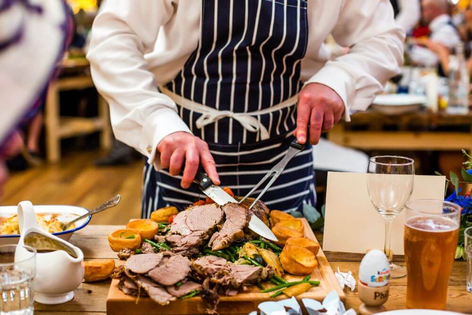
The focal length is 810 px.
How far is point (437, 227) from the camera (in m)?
1.18
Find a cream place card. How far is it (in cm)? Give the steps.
Pixel: (362, 214)
Endpoints: (324, 225), (443, 190)
Apparent size = sqrt((443 - 324)^2 + (225 - 190)^2) = 124 px
Physical size: about 22.3 cm
Depth = focal length * physical size / apparent size = 810 * 22.3 / 124 = 145.7 cm
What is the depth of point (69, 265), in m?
1.22
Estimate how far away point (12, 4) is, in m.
0.79
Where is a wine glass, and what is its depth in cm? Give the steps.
Pixel: (390, 194)
Endpoints: (389, 155), (393, 278)
Apparent size = sqrt((393 - 389)^2 + (278 - 155)^2) = 123 px
Physical size: about 19.9 cm
Depth = focal length * physical size / apparent size = 810 * 19.9 / 123 = 131.0 cm
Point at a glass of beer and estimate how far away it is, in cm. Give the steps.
Pixel: (430, 251)
Endpoints: (425, 308), (434, 200)
Apparent size = sqrt((434 - 425)^2 + (308 - 200)^2) = 108 px
Physical size: about 15.9 cm
Depth = focal length * physical size / apparent size = 810 * 15.9 / 108 = 119.2 cm
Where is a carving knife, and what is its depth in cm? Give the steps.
Pixel: (227, 199)
Endpoints: (195, 176), (277, 240)
Apparent size = sqrt((277 - 195)^2 + (240 - 176)^2) = 104 px
Physical size: about 18.5 cm
Depth = focal length * physical size / apparent size = 810 * 18.5 / 104 = 144.1 cm
